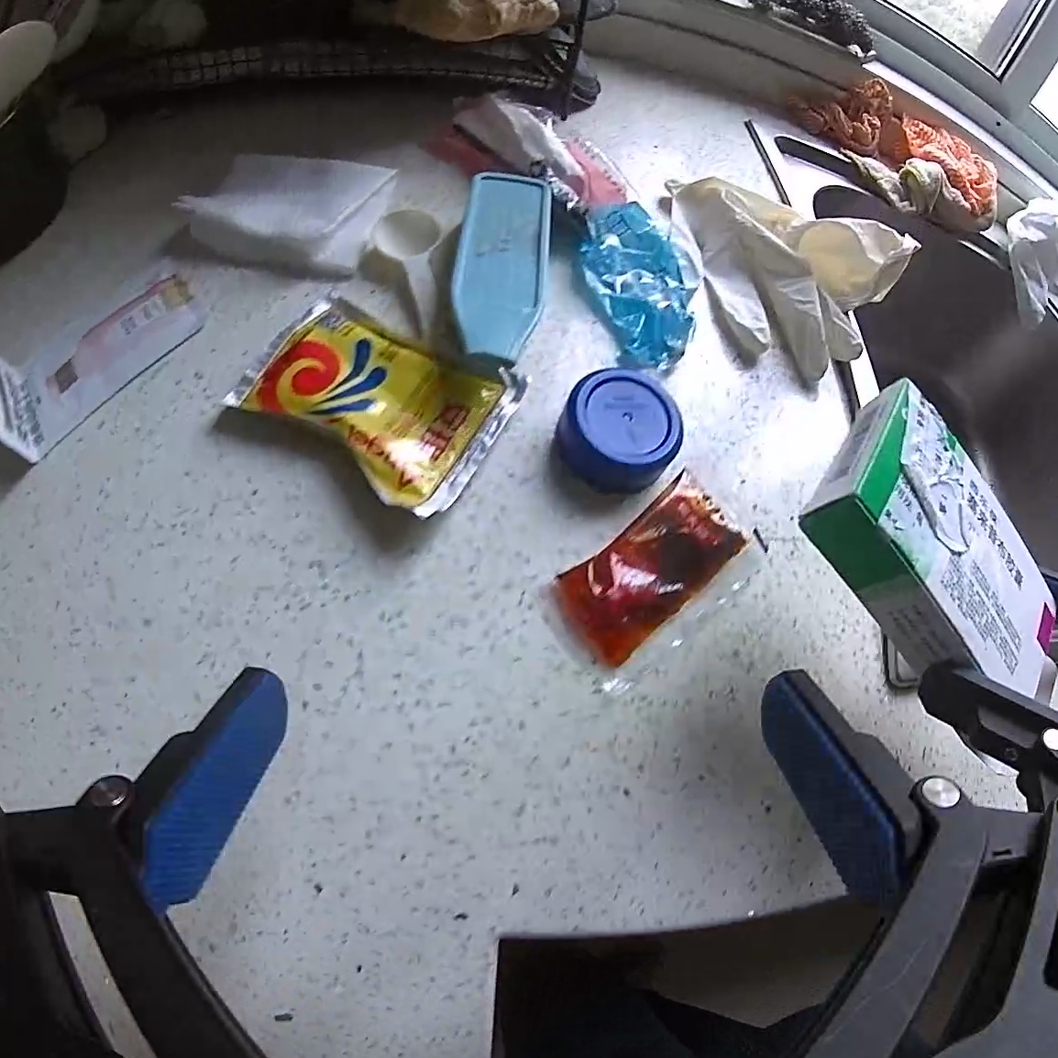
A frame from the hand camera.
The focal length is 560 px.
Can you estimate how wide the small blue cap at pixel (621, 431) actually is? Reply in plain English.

The estimated width of the small blue cap at pixel (621, 431) is 4.1 centimeters.

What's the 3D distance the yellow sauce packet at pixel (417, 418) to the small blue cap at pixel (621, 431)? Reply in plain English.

Measured in 3D, the distance from the yellow sauce packet at pixel (417, 418) to the small blue cap at pixel (621, 431) is 7.0 centimeters.

